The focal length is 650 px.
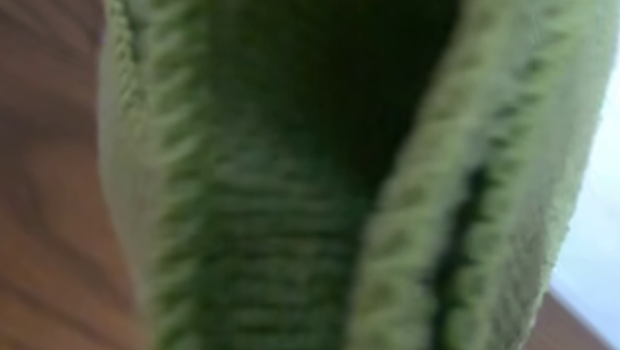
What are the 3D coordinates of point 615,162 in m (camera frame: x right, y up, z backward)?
(0.184, 0.008, -0.369)

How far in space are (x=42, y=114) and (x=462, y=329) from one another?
0.629ft

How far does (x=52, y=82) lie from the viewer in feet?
0.745

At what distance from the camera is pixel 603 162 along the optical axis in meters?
0.373

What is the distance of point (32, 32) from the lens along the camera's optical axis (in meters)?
0.224

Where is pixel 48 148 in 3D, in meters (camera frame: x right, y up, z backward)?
(-0.083, 0.008, -0.224)

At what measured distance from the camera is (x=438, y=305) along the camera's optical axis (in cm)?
6.6

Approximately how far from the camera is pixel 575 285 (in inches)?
21.40

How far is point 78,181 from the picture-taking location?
0.757ft

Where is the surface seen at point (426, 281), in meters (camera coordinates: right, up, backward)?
(0.012, -0.011, -0.065)

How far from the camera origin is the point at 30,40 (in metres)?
0.223

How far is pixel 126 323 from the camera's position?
23.8cm

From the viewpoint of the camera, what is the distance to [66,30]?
0.761 ft
